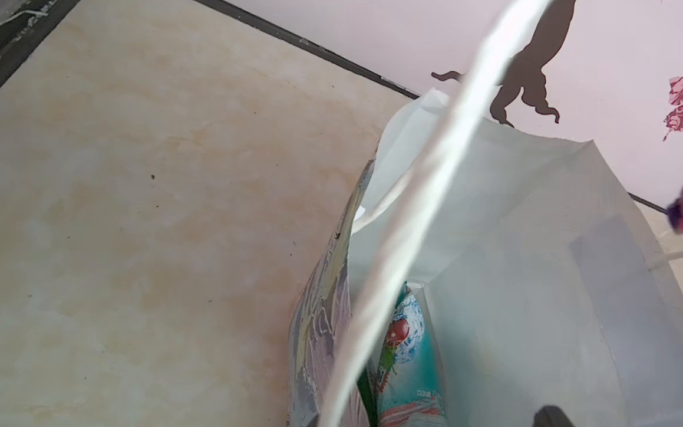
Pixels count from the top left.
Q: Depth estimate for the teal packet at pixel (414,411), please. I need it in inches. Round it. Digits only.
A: 12
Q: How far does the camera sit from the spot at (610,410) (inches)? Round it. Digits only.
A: 7
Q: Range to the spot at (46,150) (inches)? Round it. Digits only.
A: 16
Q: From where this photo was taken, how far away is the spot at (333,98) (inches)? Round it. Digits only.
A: 21
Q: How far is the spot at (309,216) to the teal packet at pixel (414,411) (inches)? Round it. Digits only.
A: 9
